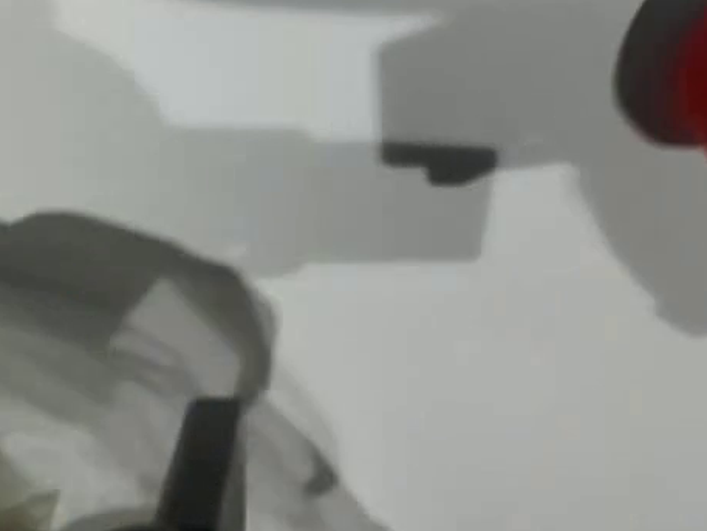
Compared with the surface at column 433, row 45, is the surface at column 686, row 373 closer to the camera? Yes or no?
No.
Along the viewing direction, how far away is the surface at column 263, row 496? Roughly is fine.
Around 293 mm.
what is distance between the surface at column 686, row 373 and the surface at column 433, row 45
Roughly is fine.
Around 119 mm.
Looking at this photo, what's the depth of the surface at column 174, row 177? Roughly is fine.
Around 272 mm.
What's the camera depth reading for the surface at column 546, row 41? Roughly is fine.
Around 261 mm.
